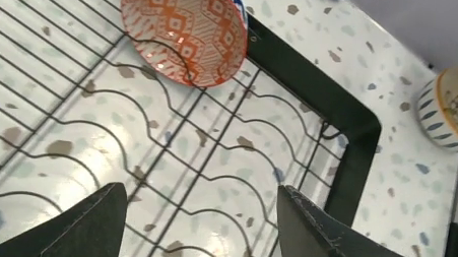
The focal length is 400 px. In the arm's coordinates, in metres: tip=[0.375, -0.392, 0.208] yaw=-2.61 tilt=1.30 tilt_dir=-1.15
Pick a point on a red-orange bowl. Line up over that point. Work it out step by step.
Red-orange bowl: pixel (184, 23)
Going straight down, the gripper lands at: (118, 255)
Error right in the image ~ 0.027 m
Error up in the image ~ 0.193 m
Image right, in the arm's axes = (cos(yaw), sin(yaw)) = (cos(-2.61), sin(-2.61)) = (-0.862, -0.507)
Image up, in the arm's axes = (-sin(yaw), cos(yaw)) = (0.507, -0.862)
Move = error right * image right + error up * image up = 0.027 * (-0.862, -0.507) + 0.193 * (0.507, -0.862) = (0.075, -0.180) m
Goal = tip + move = (0.375, -0.392) + (0.075, -0.180) = (0.450, -0.572) m
Distance to move = sqrt(0.075**2 + (-0.180)**2) = 0.195 m
Lined up before moving (within 0.02 m)? 0.195 >= 0.02, so no
